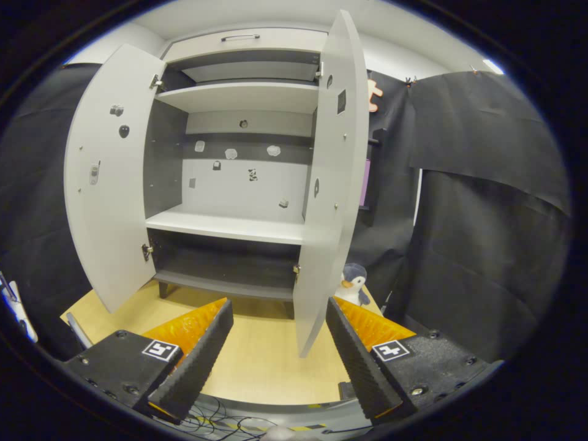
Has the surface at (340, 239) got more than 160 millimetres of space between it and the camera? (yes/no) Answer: yes
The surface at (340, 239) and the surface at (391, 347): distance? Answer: ~157 millimetres
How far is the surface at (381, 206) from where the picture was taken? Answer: ~1008 millimetres
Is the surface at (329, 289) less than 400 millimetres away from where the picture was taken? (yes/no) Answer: yes
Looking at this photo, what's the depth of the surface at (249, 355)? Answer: ~414 millimetres
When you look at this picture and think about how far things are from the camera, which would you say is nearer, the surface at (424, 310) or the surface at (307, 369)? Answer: the surface at (307, 369)
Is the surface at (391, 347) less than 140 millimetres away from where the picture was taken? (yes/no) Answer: yes
